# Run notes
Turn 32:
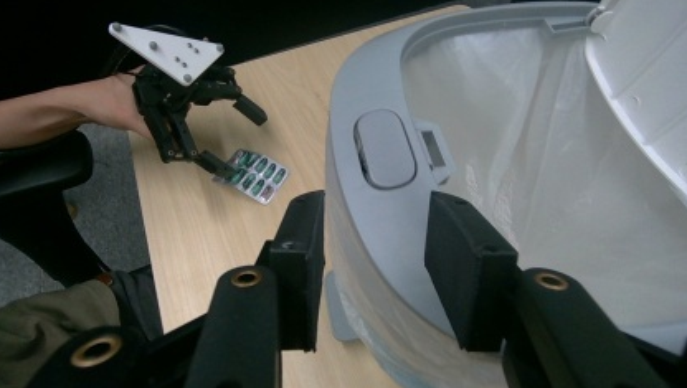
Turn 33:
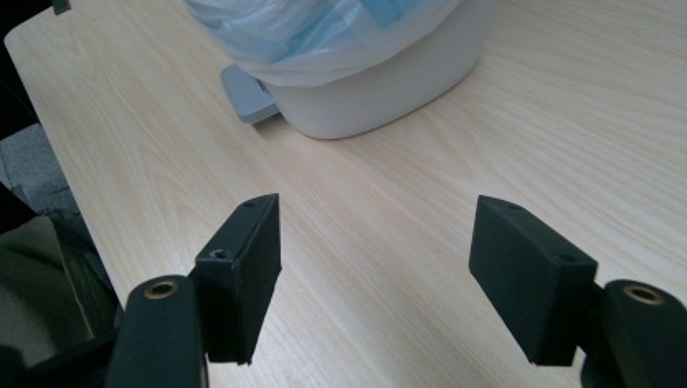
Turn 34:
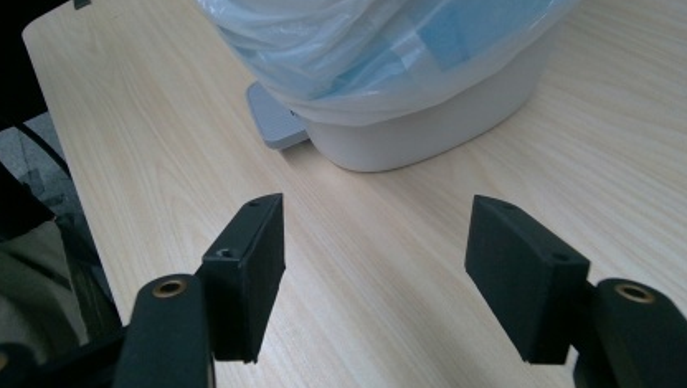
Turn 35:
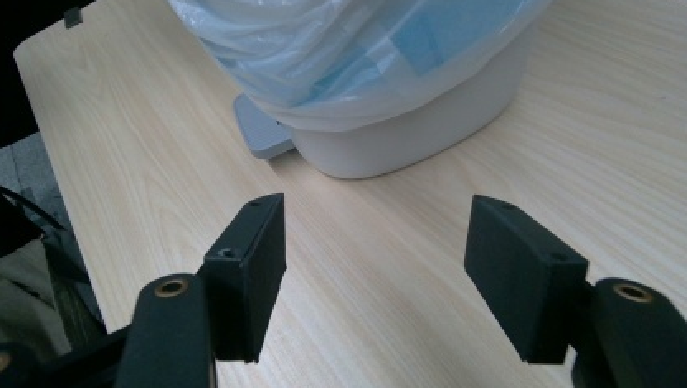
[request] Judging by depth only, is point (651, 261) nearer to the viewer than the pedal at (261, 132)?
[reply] yes
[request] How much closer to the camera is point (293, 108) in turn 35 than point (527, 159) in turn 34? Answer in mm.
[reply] 62
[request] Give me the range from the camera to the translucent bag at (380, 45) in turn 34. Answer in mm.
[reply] 143
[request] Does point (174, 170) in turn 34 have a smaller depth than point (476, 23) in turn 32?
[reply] no
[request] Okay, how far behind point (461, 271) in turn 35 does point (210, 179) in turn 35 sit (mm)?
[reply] 73
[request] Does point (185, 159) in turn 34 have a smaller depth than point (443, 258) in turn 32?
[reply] no
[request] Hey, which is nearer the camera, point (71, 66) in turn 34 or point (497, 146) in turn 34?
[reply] point (497, 146) in turn 34
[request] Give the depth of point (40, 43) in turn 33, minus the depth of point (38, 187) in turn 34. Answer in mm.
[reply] -782
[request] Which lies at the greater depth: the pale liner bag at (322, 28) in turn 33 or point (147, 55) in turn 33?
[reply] point (147, 55) in turn 33
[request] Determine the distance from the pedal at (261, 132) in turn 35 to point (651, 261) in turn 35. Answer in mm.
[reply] 249
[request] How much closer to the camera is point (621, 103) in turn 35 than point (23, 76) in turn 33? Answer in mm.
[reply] 170
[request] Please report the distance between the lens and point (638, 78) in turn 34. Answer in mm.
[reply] 251
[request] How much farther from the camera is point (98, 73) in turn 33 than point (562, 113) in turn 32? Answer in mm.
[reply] 164
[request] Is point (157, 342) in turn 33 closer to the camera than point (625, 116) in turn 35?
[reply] yes
